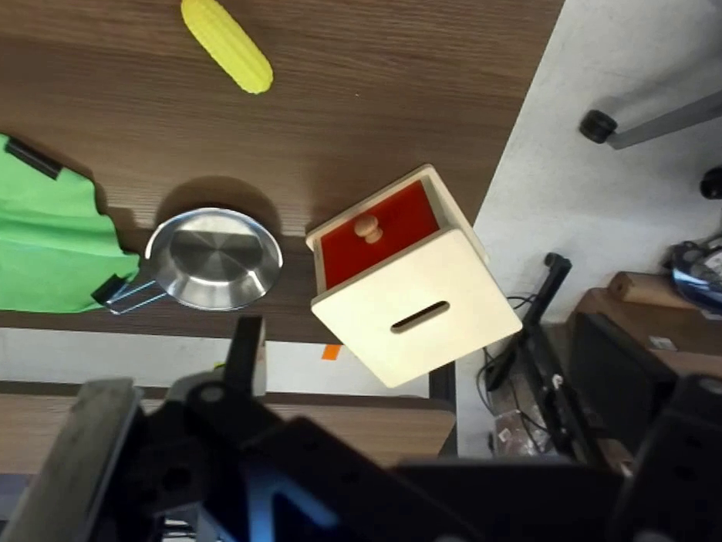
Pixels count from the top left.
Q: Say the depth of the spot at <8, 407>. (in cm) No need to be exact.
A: 64 centimetres
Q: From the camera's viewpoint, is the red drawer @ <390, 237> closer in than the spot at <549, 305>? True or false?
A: true
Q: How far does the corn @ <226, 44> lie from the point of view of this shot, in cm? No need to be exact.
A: 42 centimetres
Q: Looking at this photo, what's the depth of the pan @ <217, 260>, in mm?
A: 595 millimetres
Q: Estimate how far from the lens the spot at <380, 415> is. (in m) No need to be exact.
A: 0.59 metres
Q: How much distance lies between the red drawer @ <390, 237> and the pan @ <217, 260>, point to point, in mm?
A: 207 millimetres
